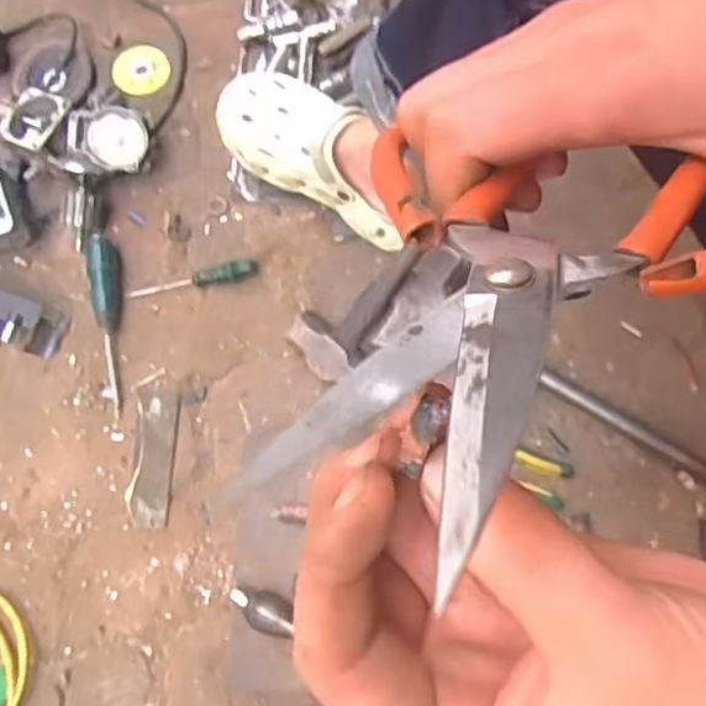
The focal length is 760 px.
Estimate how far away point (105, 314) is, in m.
0.771
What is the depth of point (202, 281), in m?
0.796
